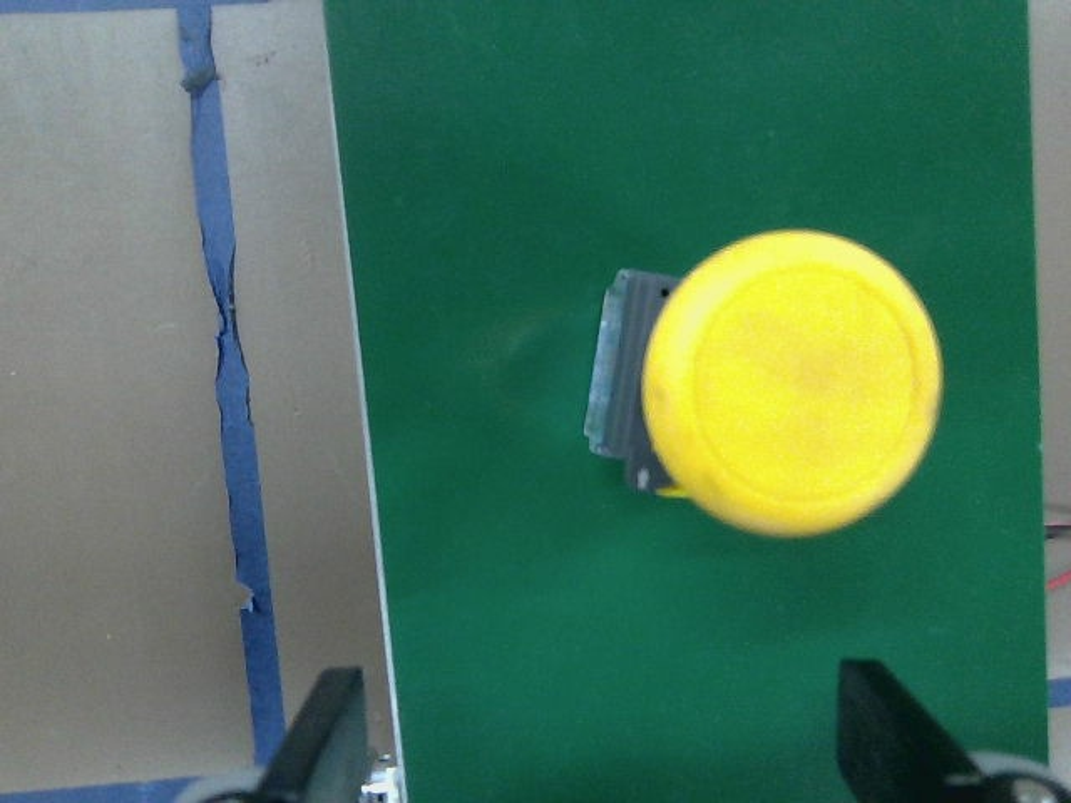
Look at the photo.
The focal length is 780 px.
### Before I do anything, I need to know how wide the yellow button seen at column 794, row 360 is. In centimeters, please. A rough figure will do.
5 centimetres

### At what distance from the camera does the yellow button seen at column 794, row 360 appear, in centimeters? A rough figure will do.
13 centimetres

